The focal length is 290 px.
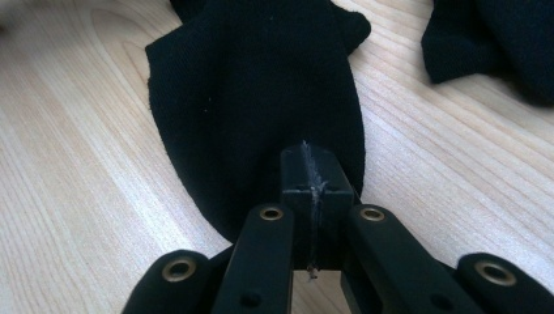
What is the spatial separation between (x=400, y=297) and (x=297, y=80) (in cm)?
7.7

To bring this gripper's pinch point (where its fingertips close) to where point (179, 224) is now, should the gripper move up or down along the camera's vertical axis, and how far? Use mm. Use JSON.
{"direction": "down", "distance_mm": 21}

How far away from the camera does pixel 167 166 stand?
0.125 m

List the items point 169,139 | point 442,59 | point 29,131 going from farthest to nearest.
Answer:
point 29,131 > point 442,59 > point 169,139

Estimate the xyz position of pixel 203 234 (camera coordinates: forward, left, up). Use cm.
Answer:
(10.0, 2.6, -2.7)

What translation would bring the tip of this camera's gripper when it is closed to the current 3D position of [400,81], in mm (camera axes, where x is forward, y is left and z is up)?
(14, -47, 40)

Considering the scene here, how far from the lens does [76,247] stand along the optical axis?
116 mm

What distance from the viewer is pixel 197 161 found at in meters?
0.096

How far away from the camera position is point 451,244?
0.099 m

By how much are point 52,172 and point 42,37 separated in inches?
3.71

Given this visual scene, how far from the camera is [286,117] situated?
100 mm

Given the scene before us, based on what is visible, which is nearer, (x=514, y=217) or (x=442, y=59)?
(x=514, y=217)

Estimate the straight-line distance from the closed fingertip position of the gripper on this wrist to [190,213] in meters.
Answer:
0.046

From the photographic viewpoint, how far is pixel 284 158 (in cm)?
9.1

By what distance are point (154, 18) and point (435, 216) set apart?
174 mm

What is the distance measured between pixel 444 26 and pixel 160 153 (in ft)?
0.459

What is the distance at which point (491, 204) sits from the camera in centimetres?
10.2

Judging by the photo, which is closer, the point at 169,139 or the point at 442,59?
the point at 169,139

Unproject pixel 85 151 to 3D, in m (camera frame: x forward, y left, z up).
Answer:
(0.134, 0.091, 0.003)

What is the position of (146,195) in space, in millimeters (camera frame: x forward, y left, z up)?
(121, 55, -17)

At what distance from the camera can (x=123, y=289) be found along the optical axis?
107 millimetres

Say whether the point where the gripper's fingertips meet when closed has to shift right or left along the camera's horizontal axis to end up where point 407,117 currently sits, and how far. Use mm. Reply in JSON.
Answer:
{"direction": "right", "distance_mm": 46}

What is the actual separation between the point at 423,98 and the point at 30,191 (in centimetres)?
18.1

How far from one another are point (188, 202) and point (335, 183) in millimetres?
66

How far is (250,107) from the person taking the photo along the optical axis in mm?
102

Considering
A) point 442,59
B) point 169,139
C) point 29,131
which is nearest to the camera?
point 169,139
